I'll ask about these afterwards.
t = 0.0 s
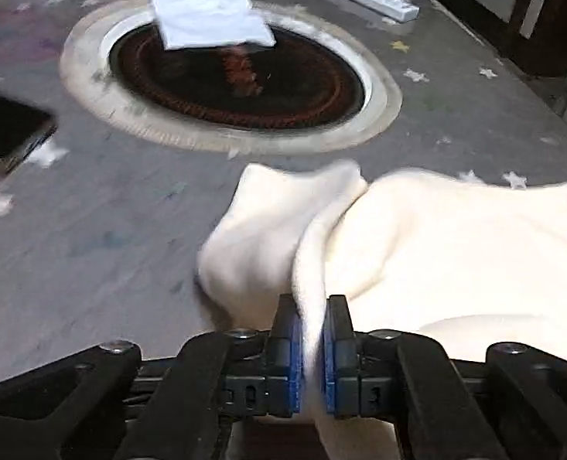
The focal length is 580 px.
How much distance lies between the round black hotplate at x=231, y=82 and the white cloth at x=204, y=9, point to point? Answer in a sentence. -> The actual distance between the round black hotplate at x=231, y=82 and the white cloth at x=204, y=9 is close to 15.0 centimetres.
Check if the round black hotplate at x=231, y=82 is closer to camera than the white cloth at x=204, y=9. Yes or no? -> yes
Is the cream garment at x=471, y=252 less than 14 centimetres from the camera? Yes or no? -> no
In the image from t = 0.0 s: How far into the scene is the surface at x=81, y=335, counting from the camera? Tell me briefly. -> The depth at the surface at x=81, y=335 is 26.8 centimetres.
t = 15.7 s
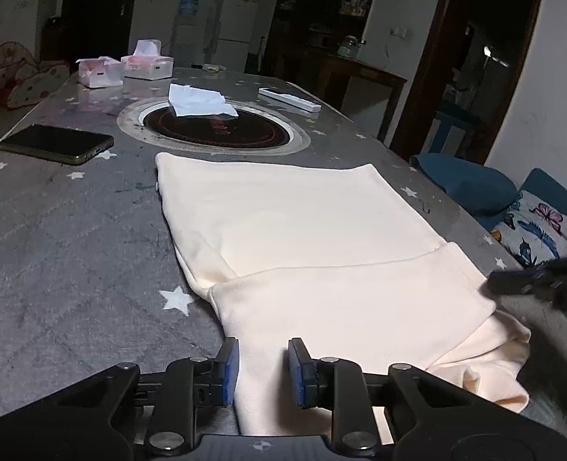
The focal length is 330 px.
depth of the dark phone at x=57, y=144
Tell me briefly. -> The depth of the dark phone at x=57, y=144 is 32.5 centimetres.
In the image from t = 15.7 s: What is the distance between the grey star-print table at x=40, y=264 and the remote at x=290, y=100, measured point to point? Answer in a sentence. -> The distance from the grey star-print table at x=40, y=264 to the remote at x=290, y=100 is 66.7 centimetres.
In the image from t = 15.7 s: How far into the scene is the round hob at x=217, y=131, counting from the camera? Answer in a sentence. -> Along the camera's viewing axis, the round hob at x=217, y=131 is 48.7 centimetres out.
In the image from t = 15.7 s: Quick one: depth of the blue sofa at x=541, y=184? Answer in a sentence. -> In camera coordinates, the blue sofa at x=541, y=184 has a depth of 133.5 centimetres.
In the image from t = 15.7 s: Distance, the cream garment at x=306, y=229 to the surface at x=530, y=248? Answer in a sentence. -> The cream garment at x=306, y=229 and the surface at x=530, y=248 are 134.2 centimetres apart.
